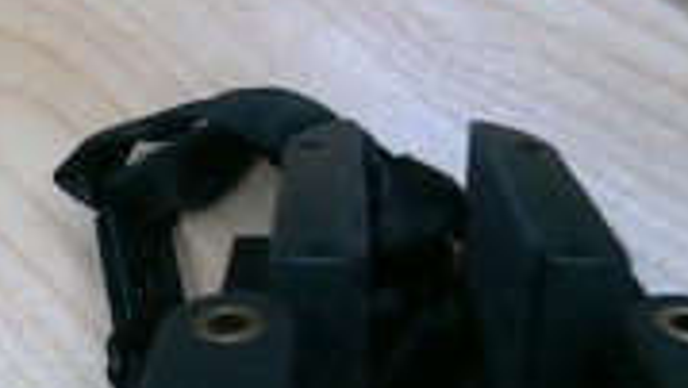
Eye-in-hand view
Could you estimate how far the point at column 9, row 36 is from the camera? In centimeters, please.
I'd say 13.0 centimeters.

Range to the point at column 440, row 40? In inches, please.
4.9 inches from the camera.

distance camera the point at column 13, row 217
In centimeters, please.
Close to 11.7 centimeters.

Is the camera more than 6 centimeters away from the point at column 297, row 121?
Yep

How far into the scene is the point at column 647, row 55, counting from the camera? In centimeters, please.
Its depth is about 12.2 centimeters.

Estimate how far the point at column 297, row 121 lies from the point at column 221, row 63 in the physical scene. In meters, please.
Roughly 0.030 meters.

